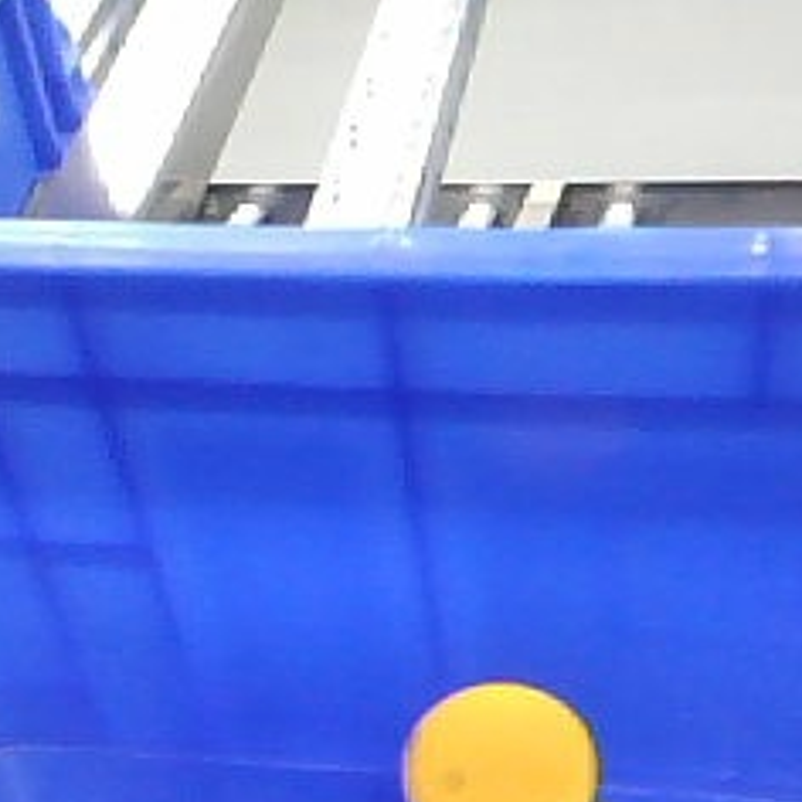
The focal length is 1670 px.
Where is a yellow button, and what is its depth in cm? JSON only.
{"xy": [501, 766], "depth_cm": 32.8}
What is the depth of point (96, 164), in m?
0.640
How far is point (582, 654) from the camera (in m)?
0.376
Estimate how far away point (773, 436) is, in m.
0.319
